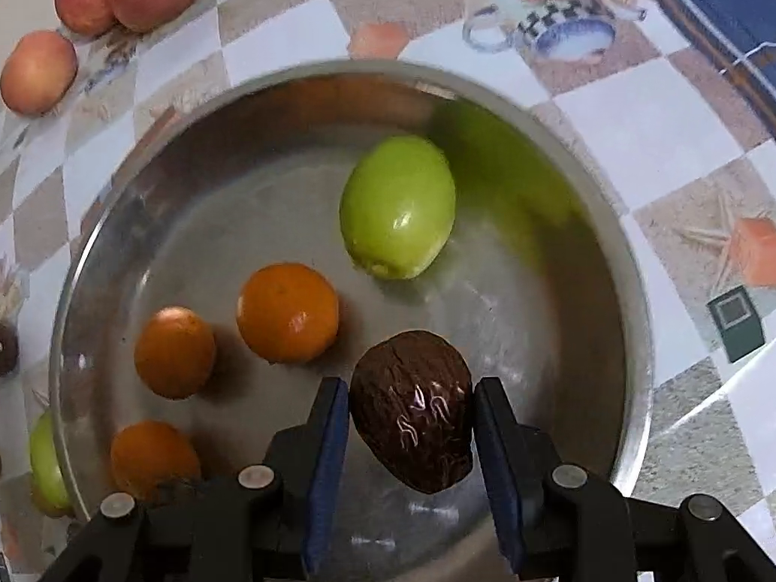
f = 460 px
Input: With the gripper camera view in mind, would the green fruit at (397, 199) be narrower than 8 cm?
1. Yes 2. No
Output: 1. Yes
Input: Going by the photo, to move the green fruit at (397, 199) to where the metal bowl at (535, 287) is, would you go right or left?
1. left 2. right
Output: 2. right
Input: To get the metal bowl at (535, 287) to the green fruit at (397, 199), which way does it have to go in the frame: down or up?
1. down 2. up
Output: 2. up
